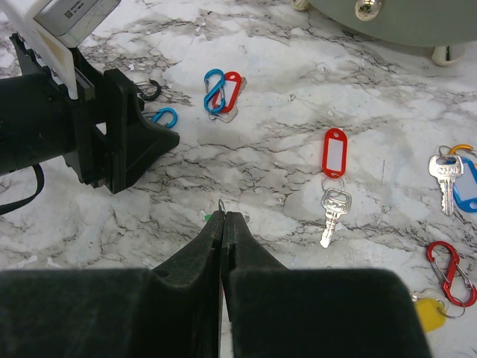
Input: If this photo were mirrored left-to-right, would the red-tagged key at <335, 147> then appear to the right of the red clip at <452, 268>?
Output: yes
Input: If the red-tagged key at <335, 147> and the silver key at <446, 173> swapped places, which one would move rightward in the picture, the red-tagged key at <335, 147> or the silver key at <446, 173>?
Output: the red-tagged key
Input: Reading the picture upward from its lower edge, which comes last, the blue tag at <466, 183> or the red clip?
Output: the blue tag
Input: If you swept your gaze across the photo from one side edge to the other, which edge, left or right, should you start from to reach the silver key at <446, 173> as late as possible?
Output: left
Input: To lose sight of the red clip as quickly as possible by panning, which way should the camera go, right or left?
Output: left
